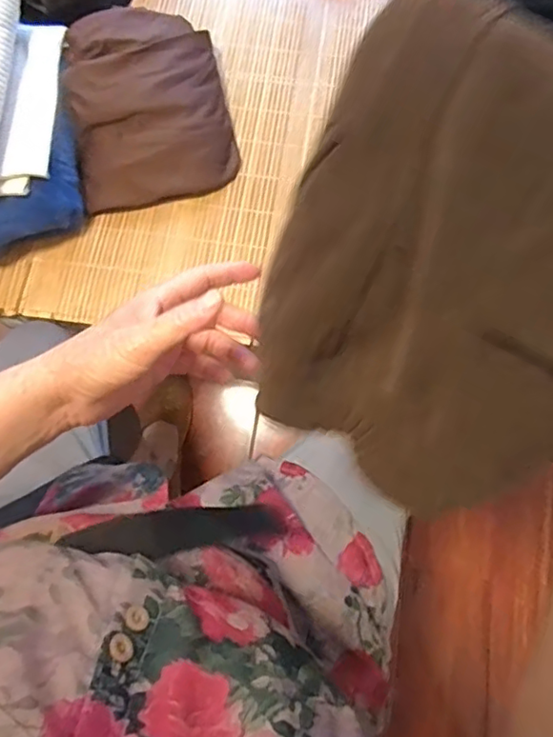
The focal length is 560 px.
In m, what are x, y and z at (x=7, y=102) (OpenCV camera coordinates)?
(-0.314, -0.316, 0.642)

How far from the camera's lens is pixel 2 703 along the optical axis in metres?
0.255

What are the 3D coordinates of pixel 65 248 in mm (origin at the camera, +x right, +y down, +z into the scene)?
(-263, -159, 716)

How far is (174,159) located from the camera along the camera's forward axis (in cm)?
69.0

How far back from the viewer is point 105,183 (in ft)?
2.268

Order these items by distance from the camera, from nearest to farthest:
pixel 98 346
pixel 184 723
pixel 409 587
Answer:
pixel 184 723 < pixel 98 346 < pixel 409 587

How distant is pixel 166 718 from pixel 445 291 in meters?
0.227

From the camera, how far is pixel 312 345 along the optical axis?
11.59 inches

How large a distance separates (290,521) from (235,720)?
23.2 centimetres

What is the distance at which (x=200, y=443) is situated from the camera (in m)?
1.107

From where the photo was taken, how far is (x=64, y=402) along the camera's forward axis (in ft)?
1.205

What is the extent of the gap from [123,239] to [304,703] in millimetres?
563

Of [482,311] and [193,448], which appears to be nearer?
[482,311]

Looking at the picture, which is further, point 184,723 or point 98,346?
point 98,346

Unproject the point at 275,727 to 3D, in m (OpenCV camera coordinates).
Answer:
(0.002, 0.159, 0.291)

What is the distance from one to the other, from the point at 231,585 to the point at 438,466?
0.621 ft

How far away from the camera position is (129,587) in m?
0.330

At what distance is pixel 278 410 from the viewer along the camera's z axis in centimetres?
31.7

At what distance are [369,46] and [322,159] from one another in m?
0.059

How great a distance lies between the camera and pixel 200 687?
30.3 cm

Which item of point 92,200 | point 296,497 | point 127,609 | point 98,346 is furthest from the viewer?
point 92,200

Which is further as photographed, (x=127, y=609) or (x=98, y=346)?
(x=98, y=346)

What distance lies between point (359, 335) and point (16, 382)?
0.207 meters
